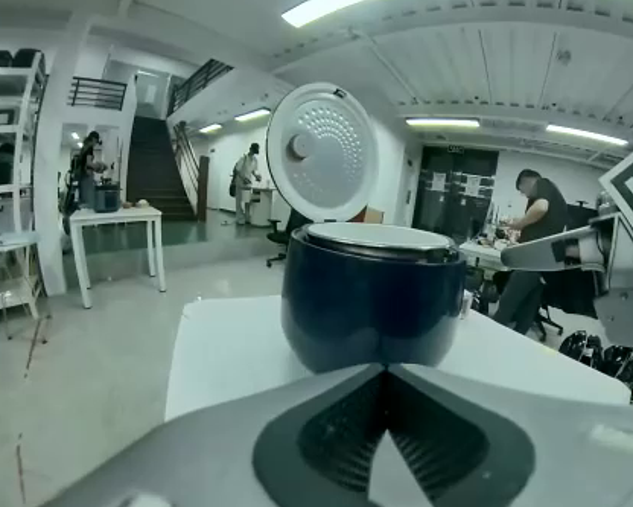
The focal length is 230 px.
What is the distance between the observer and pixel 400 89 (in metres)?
2.937

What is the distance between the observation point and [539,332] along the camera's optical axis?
1515 mm

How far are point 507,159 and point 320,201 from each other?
5.282 metres

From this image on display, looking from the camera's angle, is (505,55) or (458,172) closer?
(505,55)

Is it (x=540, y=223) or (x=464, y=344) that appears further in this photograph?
(x=540, y=223)

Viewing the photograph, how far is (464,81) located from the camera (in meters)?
2.193

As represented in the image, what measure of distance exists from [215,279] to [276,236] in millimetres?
933

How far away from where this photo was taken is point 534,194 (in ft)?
3.585

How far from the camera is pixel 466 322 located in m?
0.489

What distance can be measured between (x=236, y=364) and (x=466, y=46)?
3099mm

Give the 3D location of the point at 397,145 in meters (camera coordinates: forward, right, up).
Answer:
(3.982, 1.480, 2.113)

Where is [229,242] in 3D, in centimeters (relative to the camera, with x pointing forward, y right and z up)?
(335.4, -125.4, 14.9)

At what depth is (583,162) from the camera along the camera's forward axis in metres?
2.291

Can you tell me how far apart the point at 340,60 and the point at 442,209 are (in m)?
3.715

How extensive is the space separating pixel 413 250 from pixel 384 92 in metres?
4.041

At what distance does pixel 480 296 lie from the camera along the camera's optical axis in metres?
1.570

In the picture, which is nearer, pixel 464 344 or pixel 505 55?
pixel 464 344

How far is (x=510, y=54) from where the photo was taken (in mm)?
1359

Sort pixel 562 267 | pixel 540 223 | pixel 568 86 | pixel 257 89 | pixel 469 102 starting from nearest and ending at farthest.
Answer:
pixel 562 267
pixel 540 223
pixel 568 86
pixel 469 102
pixel 257 89

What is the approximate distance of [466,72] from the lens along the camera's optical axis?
200.1 cm

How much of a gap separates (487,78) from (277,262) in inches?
148.61

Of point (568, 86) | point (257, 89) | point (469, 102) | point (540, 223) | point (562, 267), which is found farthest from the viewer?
point (257, 89)

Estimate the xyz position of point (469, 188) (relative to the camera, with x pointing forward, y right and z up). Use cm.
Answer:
(413.3, 324.1, 146.7)
